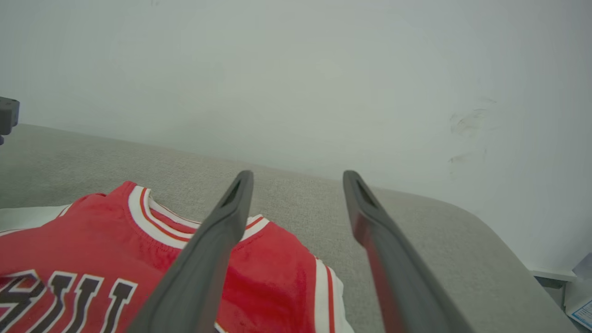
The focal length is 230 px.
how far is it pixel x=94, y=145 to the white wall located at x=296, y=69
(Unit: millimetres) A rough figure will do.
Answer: 418 millimetres
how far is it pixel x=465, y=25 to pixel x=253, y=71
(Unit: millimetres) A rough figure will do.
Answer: 440 millimetres
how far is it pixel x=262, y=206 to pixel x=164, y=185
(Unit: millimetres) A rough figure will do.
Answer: 139 millimetres
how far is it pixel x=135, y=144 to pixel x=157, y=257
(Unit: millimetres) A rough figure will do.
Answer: 339 millimetres
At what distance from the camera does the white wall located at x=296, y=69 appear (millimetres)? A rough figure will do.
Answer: 501 millimetres
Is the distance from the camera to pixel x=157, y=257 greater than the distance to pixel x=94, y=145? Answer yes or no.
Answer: no
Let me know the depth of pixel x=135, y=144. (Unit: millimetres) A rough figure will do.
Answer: 430 millimetres
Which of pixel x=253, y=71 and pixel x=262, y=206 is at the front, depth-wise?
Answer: pixel x=262, y=206
